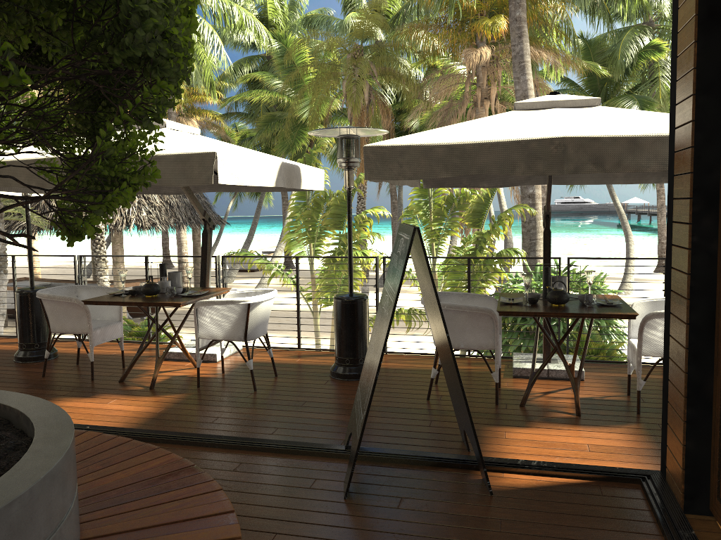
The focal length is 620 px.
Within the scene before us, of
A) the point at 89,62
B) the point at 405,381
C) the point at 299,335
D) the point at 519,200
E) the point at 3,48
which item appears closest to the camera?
the point at 3,48

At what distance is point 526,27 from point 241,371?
8943 mm

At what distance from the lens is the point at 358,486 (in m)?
3.35

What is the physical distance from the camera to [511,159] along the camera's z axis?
3.65 metres

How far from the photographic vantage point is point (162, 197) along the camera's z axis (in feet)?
59.0

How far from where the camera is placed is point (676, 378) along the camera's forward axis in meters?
3.09

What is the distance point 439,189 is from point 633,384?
7529mm

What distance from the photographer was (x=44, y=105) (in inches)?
98.8

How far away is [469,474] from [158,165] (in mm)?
2784

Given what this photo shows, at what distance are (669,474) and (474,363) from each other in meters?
2.72

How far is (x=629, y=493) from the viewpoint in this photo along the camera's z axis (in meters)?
3.21

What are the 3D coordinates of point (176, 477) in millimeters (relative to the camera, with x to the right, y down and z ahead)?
(-671, 802, 2275)

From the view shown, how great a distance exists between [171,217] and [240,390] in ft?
44.7

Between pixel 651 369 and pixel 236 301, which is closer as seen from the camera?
pixel 651 369

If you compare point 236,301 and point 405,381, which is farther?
point 405,381

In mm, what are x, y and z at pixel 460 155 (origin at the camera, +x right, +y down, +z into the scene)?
(593, -610, 3715)

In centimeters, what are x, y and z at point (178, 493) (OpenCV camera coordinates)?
(-63, 81, 214)

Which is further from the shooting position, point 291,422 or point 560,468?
point 291,422

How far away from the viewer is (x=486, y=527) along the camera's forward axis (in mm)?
2899

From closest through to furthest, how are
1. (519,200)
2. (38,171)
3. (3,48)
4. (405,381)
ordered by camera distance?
(3,48) < (38,171) < (405,381) < (519,200)

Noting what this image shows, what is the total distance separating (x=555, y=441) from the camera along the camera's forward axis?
3.93 m

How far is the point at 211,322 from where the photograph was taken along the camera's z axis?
16.9ft

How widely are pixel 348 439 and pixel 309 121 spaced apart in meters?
19.5
